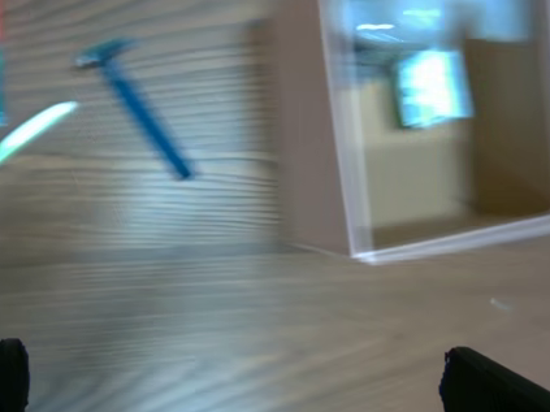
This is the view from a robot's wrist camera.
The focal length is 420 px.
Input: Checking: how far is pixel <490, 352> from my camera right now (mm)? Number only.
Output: 426
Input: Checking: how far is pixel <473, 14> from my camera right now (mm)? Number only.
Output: 407
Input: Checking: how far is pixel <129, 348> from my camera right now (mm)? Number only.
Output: 303
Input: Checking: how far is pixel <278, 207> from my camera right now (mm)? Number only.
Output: 346
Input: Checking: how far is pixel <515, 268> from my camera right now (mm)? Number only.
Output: 436
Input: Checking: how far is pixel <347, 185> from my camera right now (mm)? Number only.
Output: 259
